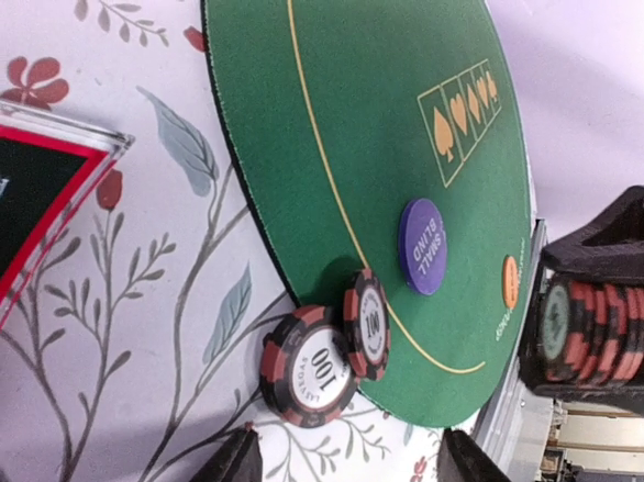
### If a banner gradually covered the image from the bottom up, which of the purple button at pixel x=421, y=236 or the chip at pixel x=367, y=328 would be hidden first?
The chip

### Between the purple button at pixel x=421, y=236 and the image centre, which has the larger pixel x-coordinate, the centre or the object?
The object

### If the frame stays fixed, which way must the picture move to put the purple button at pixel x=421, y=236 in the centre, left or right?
Left

